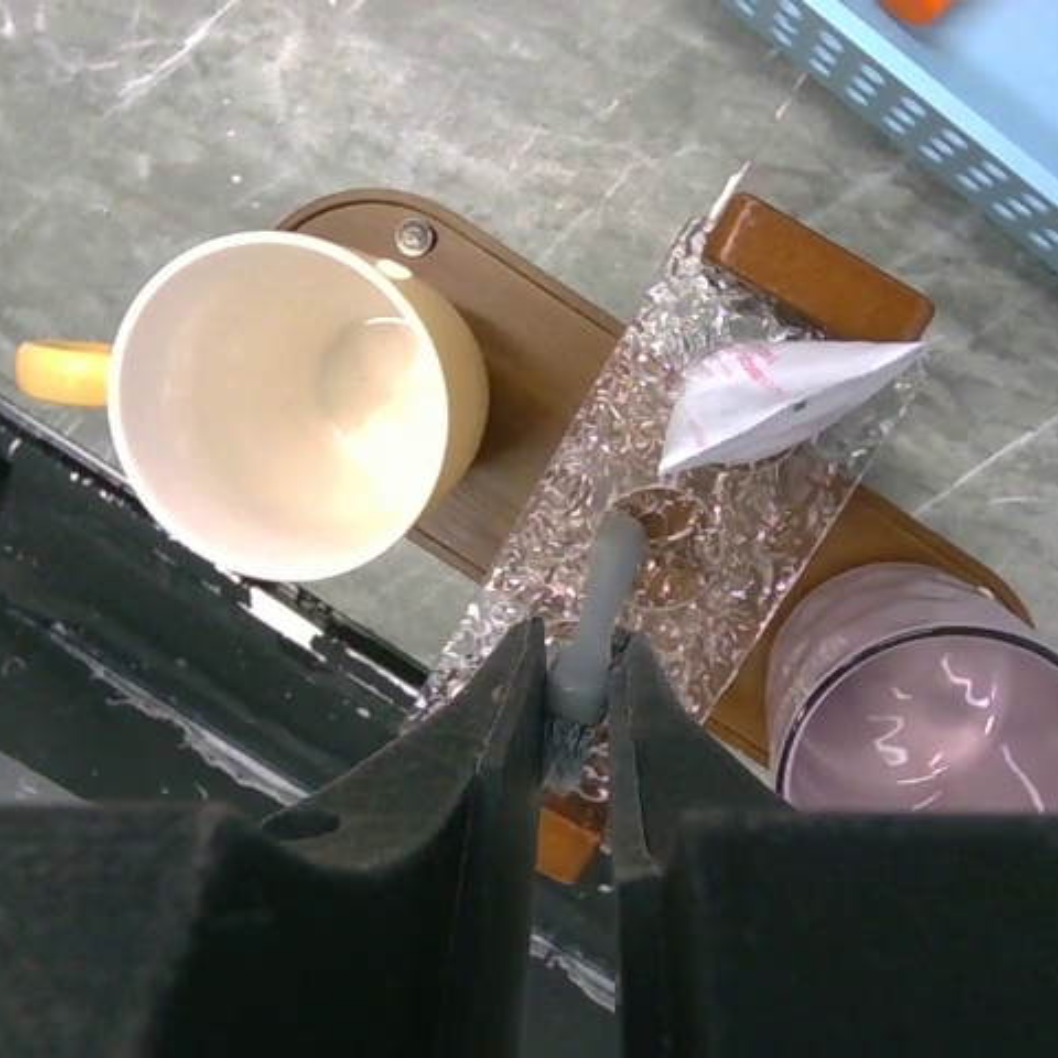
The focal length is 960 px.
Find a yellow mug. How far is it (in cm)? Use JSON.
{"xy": [289, 375], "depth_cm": 28.9}
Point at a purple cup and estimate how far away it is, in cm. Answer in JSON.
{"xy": [931, 717], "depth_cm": 32.2}
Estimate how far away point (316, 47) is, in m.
0.328
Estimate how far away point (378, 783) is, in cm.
8.5
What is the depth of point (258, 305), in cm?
24.8
